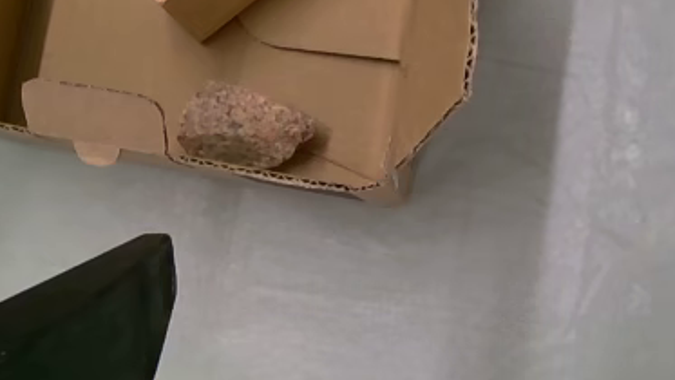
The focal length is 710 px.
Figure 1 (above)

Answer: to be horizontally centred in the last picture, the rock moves right.
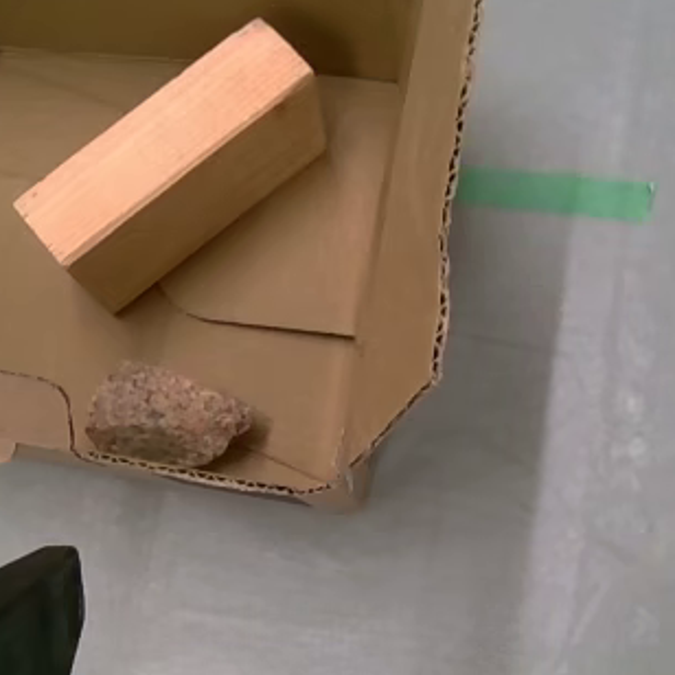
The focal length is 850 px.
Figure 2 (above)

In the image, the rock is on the left.
